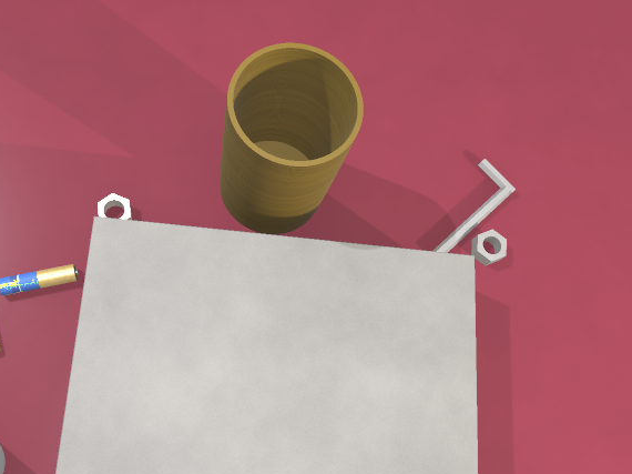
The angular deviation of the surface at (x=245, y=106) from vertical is 0°.
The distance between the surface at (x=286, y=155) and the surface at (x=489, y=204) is 13.8 centimeters.
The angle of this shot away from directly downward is 21°.
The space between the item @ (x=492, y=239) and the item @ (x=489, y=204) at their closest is 0.5 centimeters.
